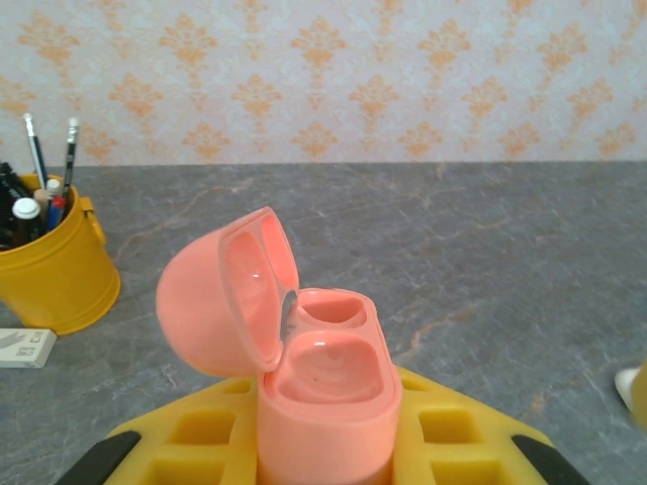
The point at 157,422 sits 6 cm from the camera.
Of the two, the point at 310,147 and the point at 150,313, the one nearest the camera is the point at 150,313.
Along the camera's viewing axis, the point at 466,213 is 50 cm out.
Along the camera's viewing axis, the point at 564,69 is 48 cm out.
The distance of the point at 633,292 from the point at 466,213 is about 19 cm.
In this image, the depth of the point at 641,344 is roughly 39 cm.
